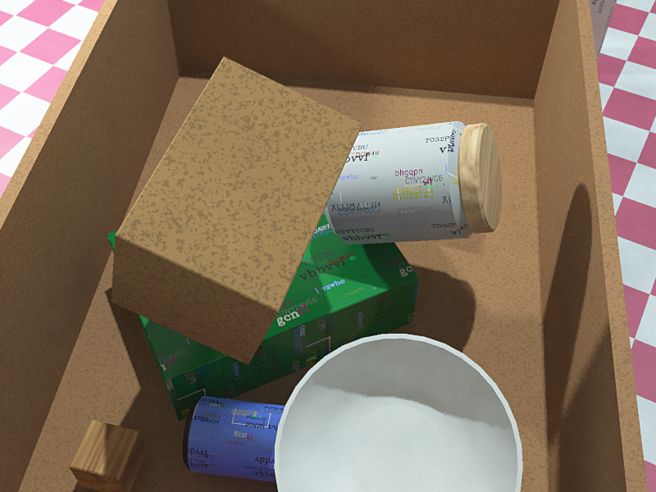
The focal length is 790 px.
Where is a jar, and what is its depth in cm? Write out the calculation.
Pixel: (418, 185)
Opposite edges: (409, 126), (415, 240)
Size in the image = √((415 − 409)² + (240 − 126)²) = 114 px
Physical size ≈ 8.2 cm
Distance = focal length × physical size / size in the image = 790 × 8.2 / 114 = 56.8 cm
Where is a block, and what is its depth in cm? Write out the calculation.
Pixel: (109, 457)
Opposite edges: (79, 446), (139, 471)
Size in the image = √((139 − 79)² + (471 − 446)²) = 65 px
Physical size ≈ 4.6 cm
Distance = focal length × physical size / size in the image = 790 × 4.6 / 65 = 55.9 cm
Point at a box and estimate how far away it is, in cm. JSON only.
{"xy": [230, 211], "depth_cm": 44.4}
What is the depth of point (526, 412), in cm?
60.9
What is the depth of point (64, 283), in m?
0.614
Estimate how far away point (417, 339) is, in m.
0.503
